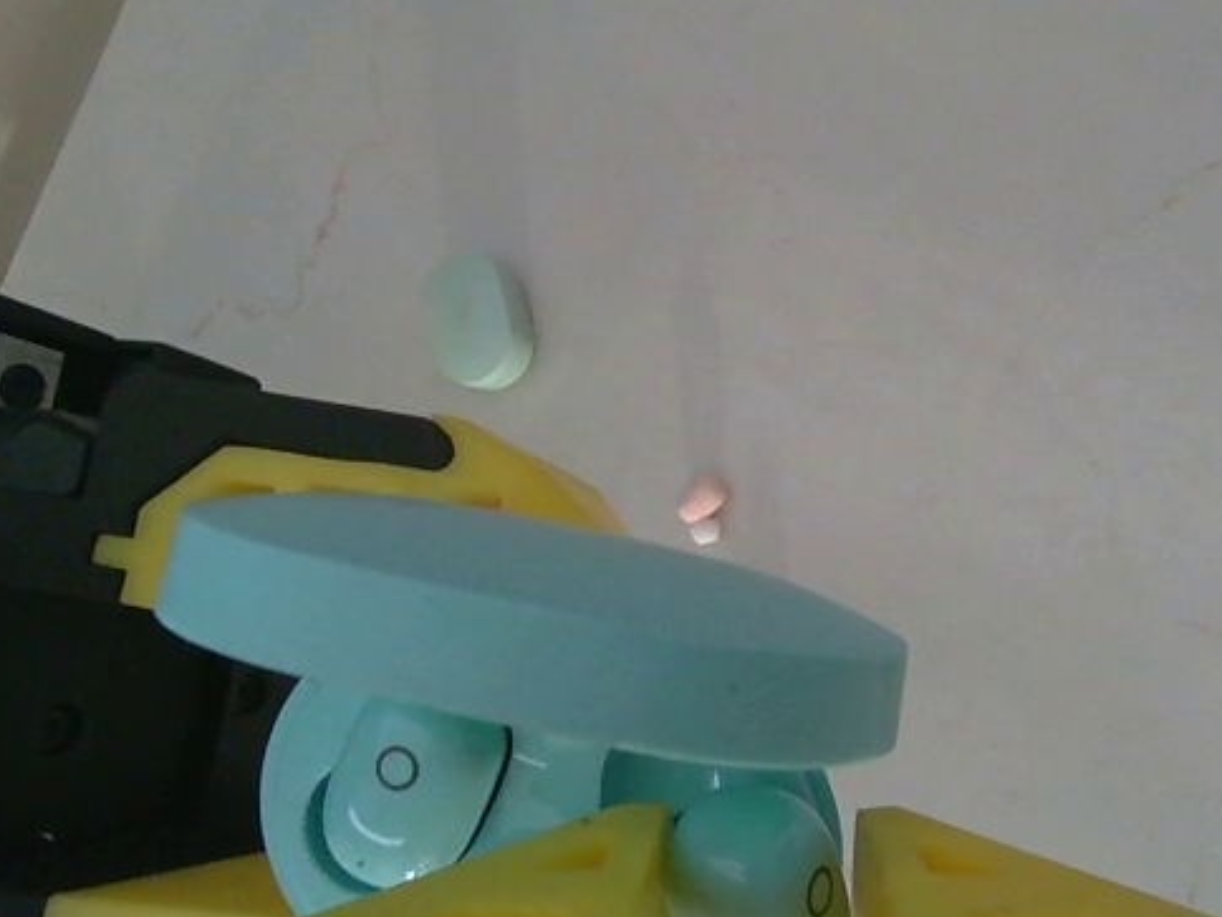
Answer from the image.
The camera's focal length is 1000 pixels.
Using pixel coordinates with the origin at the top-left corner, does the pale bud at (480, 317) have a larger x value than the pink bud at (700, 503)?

no

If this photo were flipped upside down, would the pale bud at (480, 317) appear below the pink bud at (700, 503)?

yes

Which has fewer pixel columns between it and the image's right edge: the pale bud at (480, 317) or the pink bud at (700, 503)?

the pink bud

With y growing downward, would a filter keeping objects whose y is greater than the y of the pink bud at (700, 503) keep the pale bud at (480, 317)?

no

